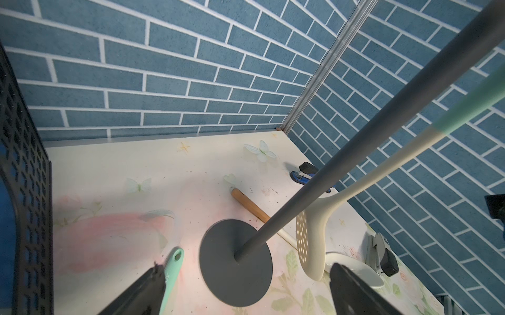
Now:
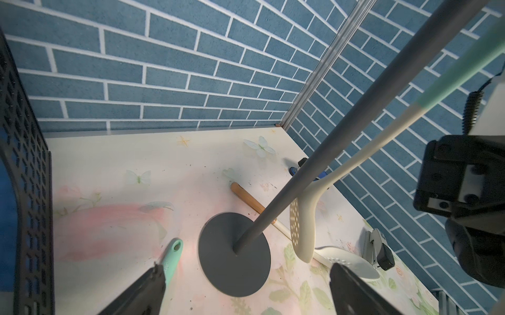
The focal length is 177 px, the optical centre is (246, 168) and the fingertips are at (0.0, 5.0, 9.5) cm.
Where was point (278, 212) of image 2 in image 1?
[284, 223]
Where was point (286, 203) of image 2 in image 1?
[293, 214]
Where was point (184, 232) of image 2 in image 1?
[185, 241]
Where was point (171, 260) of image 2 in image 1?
[172, 270]
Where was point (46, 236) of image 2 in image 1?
[46, 248]
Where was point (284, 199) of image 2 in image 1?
[291, 209]
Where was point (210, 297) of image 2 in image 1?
[212, 307]
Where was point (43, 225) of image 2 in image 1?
[42, 237]
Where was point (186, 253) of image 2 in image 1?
[187, 263]
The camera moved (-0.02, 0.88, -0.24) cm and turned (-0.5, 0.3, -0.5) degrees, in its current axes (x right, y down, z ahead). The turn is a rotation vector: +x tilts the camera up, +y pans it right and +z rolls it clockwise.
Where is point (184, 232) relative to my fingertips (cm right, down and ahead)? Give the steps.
Match in image 1: (185, 241)
Lens distortion: small
With the camera's turn undone = (185, 241) rotated by (0.5, -0.3, 0.5) degrees = (184, 239)
Shift in y = 239 - 232 = 7 px, too small to triangulate
Depth by eye ~ 30.3 cm
Right of the camera ~ -10.6 cm
Down from the camera ~ 10.2 cm
Offset = (right, down, depth) - fingertips = (-10.6, 10.2, 30.3) - (0.0, 5.0, 9.5) = (-10.6, 5.2, 20.8) cm
Would the fingertips close on that exact spot? no
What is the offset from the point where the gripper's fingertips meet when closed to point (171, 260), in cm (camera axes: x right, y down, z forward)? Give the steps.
Match in image 1: (172, 270)
Lens distortion: small
With the camera's turn undone = (172, 270) rotated by (0.5, -0.3, 0.5) degrees = (170, 268)
Shift in y = 268 - 260 = 8 px, too small to triangulate
Depth by eye ~ 26.0 cm
Right of the camera ~ -11.0 cm
Down from the camera ~ 12.6 cm
Offset = (right, down, depth) - fingertips = (-11.0, 12.6, 26.0) - (0.0, 5.0, 9.5) = (-11.0, 7.6, 16.5) cm
Would the fingertips close on that exact spot? no
